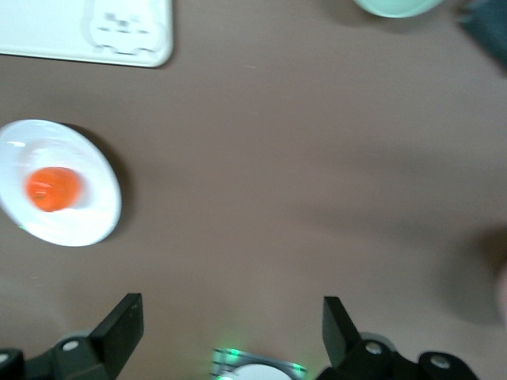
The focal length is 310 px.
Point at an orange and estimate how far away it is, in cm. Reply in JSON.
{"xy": [51, 188], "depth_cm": 47.7}
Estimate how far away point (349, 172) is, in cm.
46.7
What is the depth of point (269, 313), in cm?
58.9
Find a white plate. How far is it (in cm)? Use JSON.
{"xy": [32, 144], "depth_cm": 49.7}
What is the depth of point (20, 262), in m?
0.62
